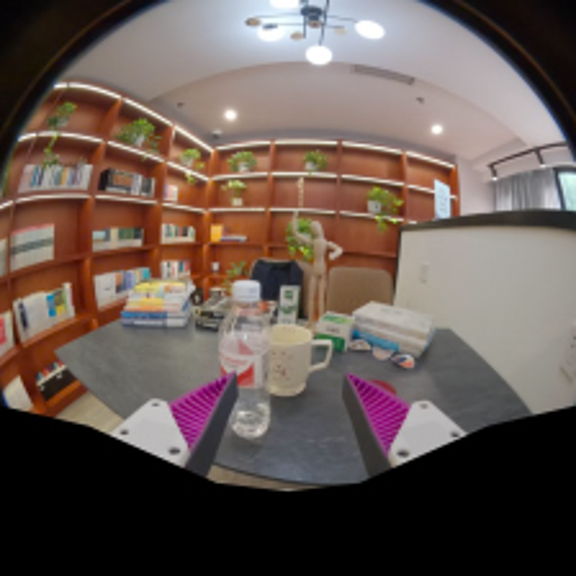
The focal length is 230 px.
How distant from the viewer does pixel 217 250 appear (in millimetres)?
2962

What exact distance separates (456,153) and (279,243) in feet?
8.772

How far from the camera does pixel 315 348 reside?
0.570 m

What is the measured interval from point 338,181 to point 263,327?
2.471m

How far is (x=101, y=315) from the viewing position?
1.307m

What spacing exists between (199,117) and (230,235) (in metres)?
1.630

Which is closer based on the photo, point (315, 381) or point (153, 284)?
point (315, 381)

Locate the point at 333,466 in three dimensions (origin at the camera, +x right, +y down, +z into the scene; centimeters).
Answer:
(5.7, 23.3, 21.6)

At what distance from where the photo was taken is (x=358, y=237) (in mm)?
2511

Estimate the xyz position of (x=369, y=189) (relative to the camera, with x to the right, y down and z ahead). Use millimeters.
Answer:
(951, -1166, 2372)

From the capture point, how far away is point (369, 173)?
7.674ft

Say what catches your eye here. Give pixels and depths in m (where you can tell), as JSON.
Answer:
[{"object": "white mug", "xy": [297, 358], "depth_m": 0.353}, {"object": "white partition", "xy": [489, 297]}, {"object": "dark grey table", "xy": [309, 443], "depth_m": 0.262}, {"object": "white box", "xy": [392, 330], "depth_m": 0.553}, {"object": "clear plastic water bottle", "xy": [248, 361]}]

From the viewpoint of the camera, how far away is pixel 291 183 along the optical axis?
8.334 ft

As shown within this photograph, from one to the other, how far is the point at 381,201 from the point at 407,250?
4.035 ft

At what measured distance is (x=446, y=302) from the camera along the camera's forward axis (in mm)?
748

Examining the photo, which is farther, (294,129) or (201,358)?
(294,129)

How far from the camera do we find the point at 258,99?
158.0 centimetres

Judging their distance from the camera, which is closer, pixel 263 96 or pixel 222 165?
pixel 263 96
